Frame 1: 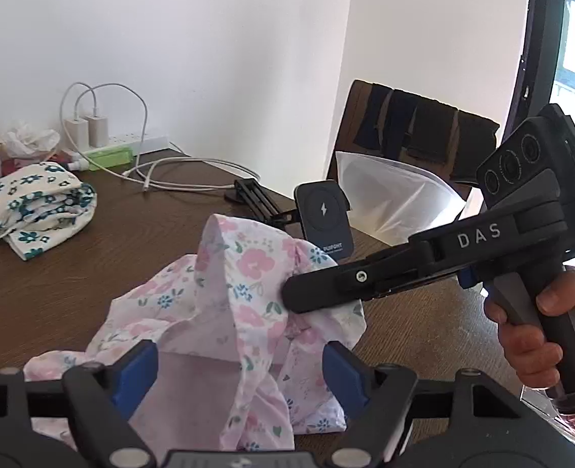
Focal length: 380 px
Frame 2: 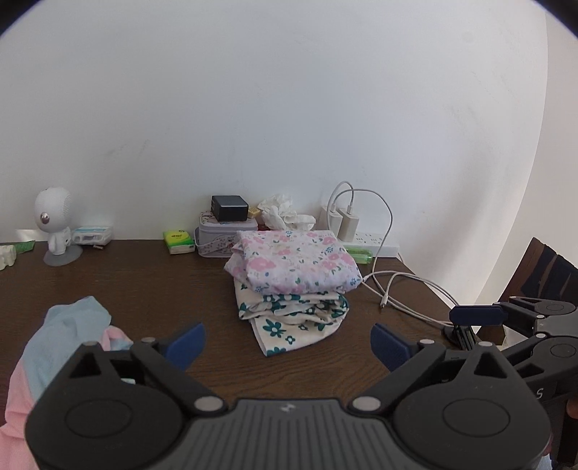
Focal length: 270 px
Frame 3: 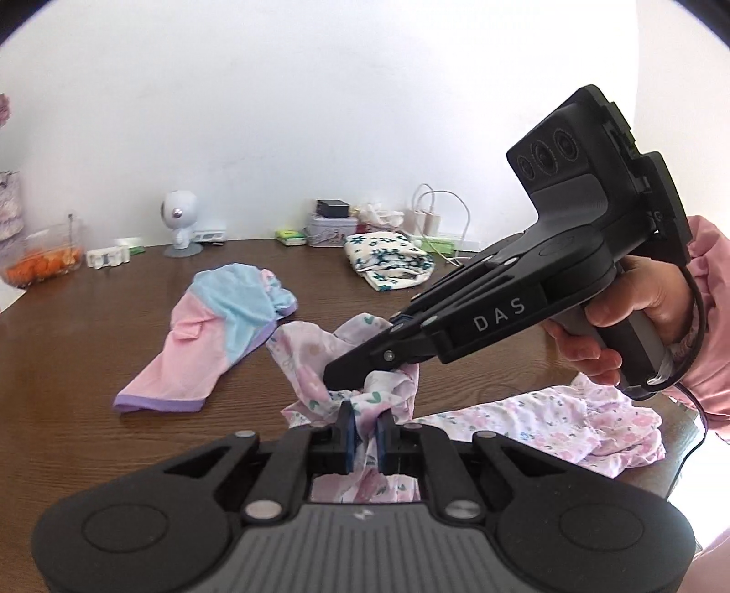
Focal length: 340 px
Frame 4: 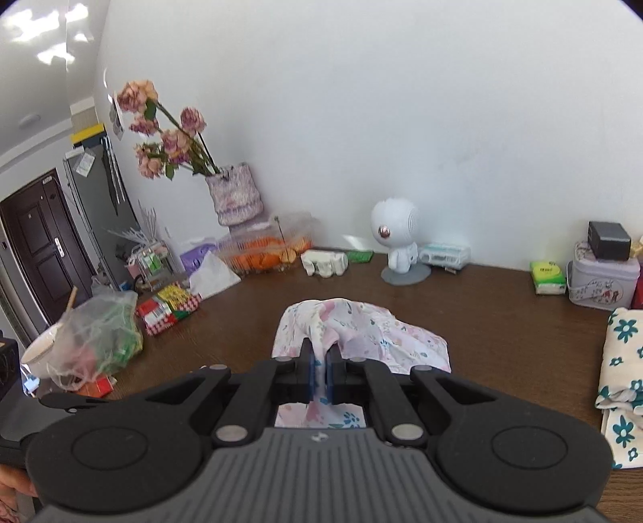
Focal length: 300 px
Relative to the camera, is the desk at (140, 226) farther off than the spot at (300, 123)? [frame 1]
No.
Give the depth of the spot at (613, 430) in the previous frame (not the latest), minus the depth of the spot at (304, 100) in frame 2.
-14.5 cm.
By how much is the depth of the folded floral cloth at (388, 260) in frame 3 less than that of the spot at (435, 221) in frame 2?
9.3 cm.
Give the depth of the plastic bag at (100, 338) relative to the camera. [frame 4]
45.4 cm.
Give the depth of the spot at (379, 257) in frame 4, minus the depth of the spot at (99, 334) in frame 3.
23.1 cm.
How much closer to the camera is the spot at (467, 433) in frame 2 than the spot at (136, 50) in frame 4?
100.7 cm.
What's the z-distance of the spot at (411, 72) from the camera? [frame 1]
112.3 cm.
